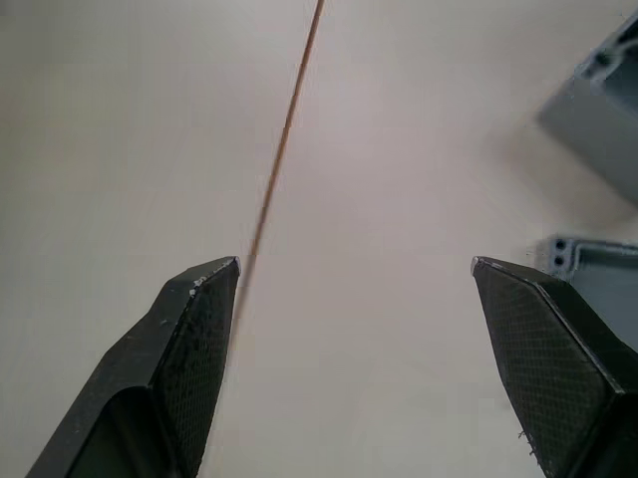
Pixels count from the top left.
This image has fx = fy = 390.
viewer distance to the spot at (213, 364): 3.1 in.
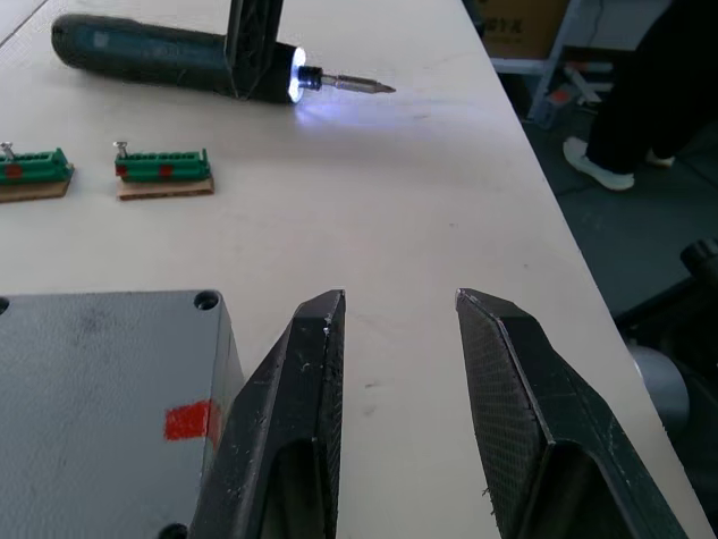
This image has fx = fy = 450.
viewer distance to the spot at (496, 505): 2.9 in.
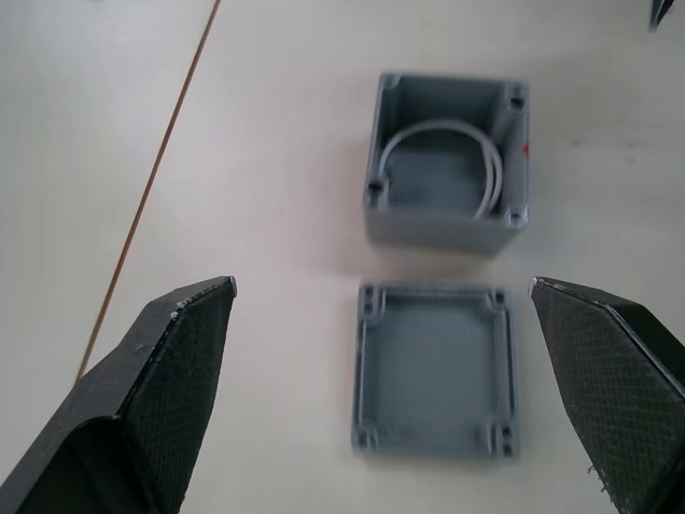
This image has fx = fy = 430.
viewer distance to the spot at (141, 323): 2.8 in.
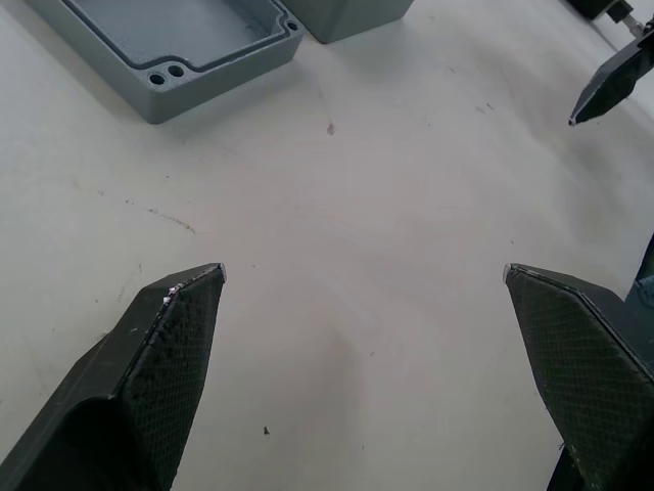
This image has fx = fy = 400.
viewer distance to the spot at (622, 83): 9.1 in.
